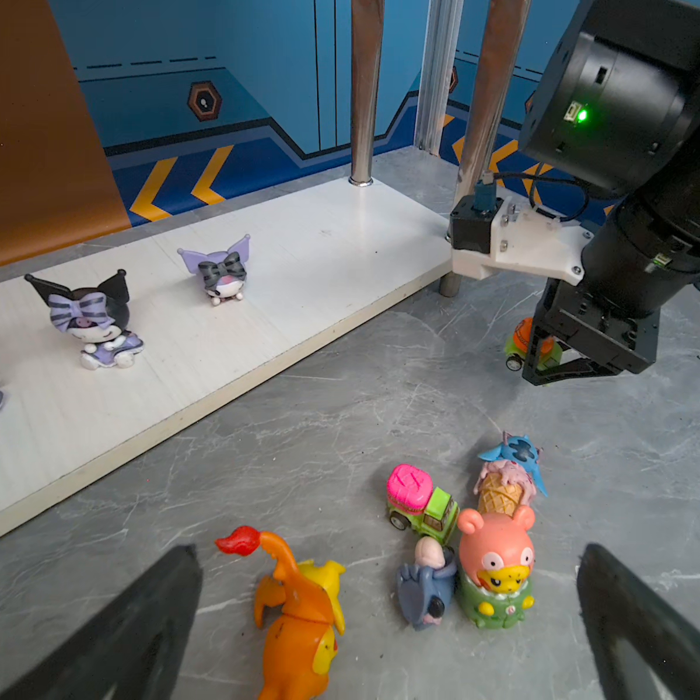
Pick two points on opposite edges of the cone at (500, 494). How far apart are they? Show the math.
Actual size ≈ 2.7 cm
Edges: (479, 492), (521, 496)
Size in pixels = √((521 - 479)² + (496 - 492)²) = 42 px
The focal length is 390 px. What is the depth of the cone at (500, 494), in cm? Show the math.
Distance = focal length · actual size / size in pixels = 390 · 2.7 / 42 = 25.1 cm
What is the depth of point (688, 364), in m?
0.415
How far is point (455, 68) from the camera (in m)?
0.751
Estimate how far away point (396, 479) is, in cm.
26.2
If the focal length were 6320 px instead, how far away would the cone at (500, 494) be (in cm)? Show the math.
Distance = focal length · actual size / size in pixels = 6320 · 2.7 / 42 = 406.3 cm
